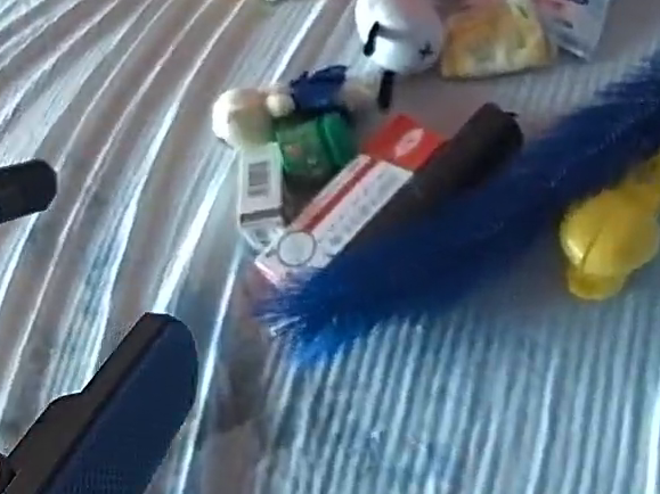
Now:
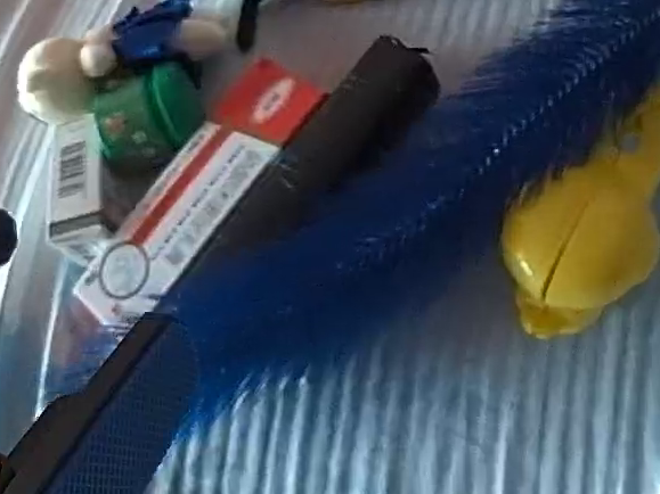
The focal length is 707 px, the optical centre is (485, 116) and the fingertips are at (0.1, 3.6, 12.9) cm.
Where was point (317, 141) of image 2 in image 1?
[439, 170]
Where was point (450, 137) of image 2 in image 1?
[525, 169]
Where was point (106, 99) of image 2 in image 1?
[286, 133]
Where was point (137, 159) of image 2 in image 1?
[307, 176]
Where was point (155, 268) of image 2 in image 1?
[320, 247]
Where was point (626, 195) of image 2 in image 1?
[640, 208]
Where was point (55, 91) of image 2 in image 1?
[245, 125]
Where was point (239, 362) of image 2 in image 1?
[372, 313]
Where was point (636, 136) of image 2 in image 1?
[651, 173]
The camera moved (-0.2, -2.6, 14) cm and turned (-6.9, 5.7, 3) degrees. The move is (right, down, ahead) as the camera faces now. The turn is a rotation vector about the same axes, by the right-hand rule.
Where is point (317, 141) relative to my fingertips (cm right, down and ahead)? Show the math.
Match in image 1: (439, 170)
Lens distortion: small
With the camera's turn undone = (439, 170) rotated by (6.9, -5.7, -3) degrees = (368, 89)
Parallax in y = 89 - 141 = -52 px
Pixels from centre = 89 - 116 = -27 px
Depth = (focal length × move down - pixels from centre × move ahead) / parallax = (707 × (-2.6) - (-27) × 14) / (-52) = (-1838.2 - (-378)) / (-52) = -1460.2 / (-52) = 28.1 cm
Right of the camera = (x - centre x) × depth / focal length = (317 - 485) × 28.1 / 707 = -6.7 cm
Down from the camera = (y - centre y) × depth / focal length = (141 - 116) × 28.1 / 707 = 1.0 cm
From the fingertips = (right, down, depth) - fingertips = (-6.7, 1.0, 28.1) - (0.1, 3.6, 12.9) = (-6.8, -2.6, 15.2) cm
Between the fingers? no
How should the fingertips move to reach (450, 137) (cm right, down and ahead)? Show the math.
Match in image 1: (525, 169)
Lens distortion: small
With the camera's turn undone = (525, 169) rotated by (6.9, -5.7, -3) degrees = (455, 83)
Parallax in y = 83 - 137 = -54 px
Pixels from centre = 83 - 116 = -33 px
Depth = (focal length × move down - pixels from centre × move ahead) / parallax = (707 × (-2.6) - (-33) × 14) / (-54) = (-1838.2 - (-462)) / (-54) = -1376.2 / (-54) = 25.5 cm
Right of the camera = (x - centre x) × depth / focal length = (450 - 485) × 25.5 / 707 = -1.3 cm
Down from the camera = (y - centre y) × depth / focal length = (137 - 116) × 25.5 / 707 = 0.8 cm
From the fingertips = (right, down, depth) - fingertips = (-1.3, 0.8, 25.5) - (0.1, 3.6, 12.9) = (-1.4, -2.8, 12.6) cm
Between the fingers? no
